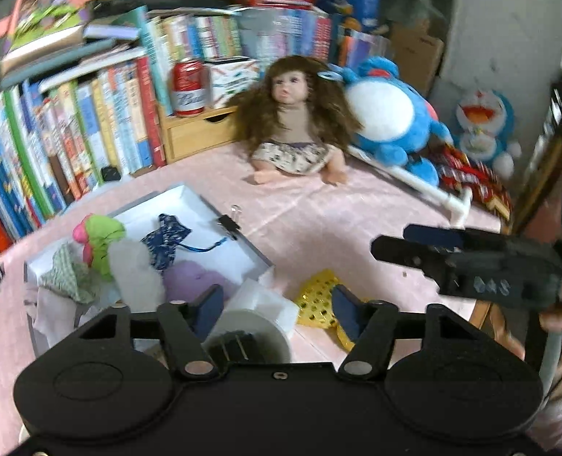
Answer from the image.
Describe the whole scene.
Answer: A black gripper reaches over a pale pink tabletop, with a white tray of small soft items on the left and a yellow object near the middle. Rows of books stand along the back and left, with a red can on a wooden drawer box. A long-haired doll sits near the back, with blue plush toys to its right.
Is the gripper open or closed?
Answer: The gripper is open.
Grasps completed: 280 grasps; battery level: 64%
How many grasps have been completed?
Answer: 280 grasps
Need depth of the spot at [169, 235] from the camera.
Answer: 31 cm
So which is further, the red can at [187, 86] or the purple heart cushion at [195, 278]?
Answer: the red can
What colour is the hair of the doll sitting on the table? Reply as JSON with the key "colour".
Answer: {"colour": "brown"}
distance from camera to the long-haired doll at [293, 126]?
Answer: 47 cm
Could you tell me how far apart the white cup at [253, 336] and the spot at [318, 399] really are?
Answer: 16 cm
